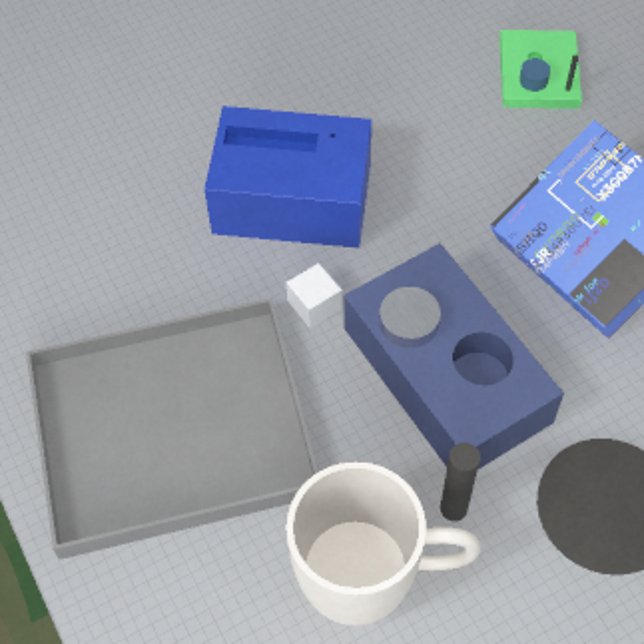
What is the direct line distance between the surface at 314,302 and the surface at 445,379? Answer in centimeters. about 12.1 cm
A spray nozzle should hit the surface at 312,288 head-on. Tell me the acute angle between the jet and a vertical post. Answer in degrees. about 1°
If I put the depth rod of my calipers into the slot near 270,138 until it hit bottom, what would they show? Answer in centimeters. about 1.2 cm
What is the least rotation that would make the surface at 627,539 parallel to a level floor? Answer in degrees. about 0°
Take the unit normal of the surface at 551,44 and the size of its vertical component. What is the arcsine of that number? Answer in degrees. about 89°
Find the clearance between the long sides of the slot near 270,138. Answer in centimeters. about 1.9 cm
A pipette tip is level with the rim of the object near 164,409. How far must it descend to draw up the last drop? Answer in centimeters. about 1.8 cm
